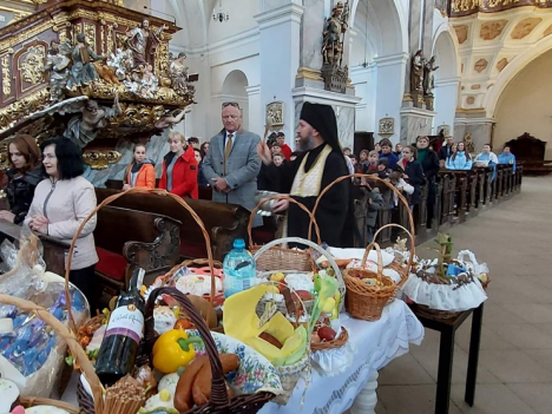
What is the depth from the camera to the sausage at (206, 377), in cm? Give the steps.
Opposite edges: (236, 354), (193, 402)
True size across the view ≈ 15.0 cm
Size in the image = √((236 − 193)² + (402 − 354)²) = 64 px
Focal length ≈ 390 px
Distance from the camera = focal length × true size ÷ size in the image = 390 × 15.0 ÷ 64 = 91.4 cm
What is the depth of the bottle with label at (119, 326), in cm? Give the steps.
Opposite edges: (143, 268), (107, 385)
True size across the view ≈ 29.8 cm
Size in the image = √((143 − 107)² + (385 − 268)²) = 122 px
Distance from the camera = focal length × true size ÷ size in the image = 390 × 29.8 ÷ 122 = 95.3 cm
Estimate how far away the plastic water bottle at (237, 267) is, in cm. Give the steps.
Opposite edges: (237, 238), (239, 292)
True size across the view ≈ 19.9 cm
Size in the image = √((239 − 237)² + (292 − 238)²) = 54 px
Distance from the camera = focal length × true size ÷ size in the image = 390 × 19.9 ÷ 54 = 143.7 cm
